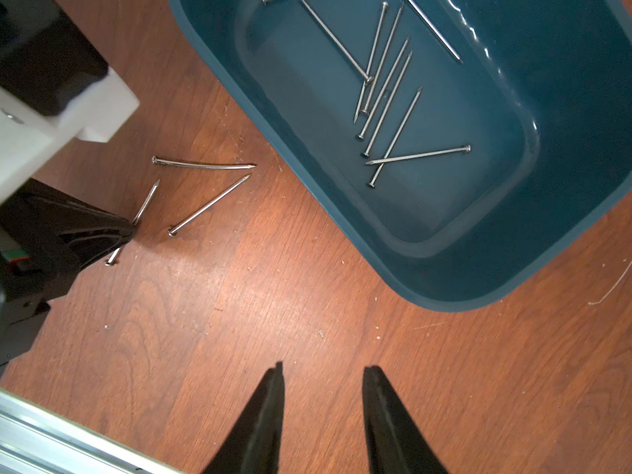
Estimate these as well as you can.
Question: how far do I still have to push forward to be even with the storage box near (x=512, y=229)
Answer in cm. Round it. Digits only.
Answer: 9

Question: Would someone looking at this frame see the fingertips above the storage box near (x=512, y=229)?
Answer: no

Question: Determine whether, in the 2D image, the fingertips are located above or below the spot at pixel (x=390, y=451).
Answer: above

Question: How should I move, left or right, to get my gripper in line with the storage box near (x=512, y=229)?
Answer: right

